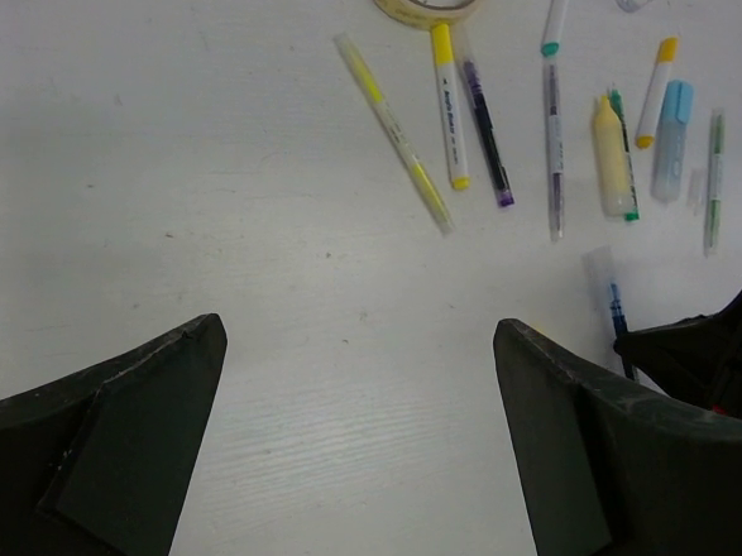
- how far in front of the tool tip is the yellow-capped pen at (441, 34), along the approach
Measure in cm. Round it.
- Roughly 28 centimetres.
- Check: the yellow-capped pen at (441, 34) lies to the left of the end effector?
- no
